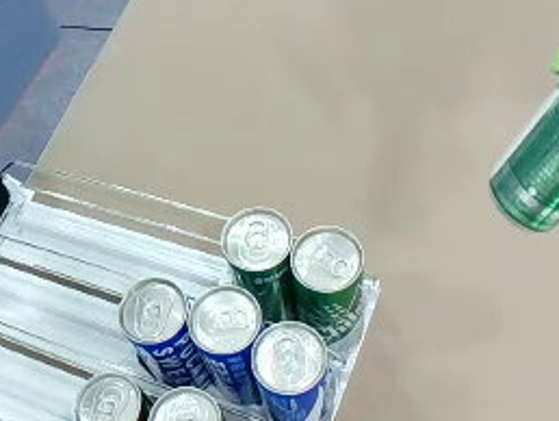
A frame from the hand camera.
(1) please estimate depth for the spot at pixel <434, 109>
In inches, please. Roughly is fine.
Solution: about 31 inches
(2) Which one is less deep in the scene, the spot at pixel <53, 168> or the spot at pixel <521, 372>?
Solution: the spot at pixel <521, 372>
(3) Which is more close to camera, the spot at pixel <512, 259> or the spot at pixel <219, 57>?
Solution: the spot at pixel <512, 259>
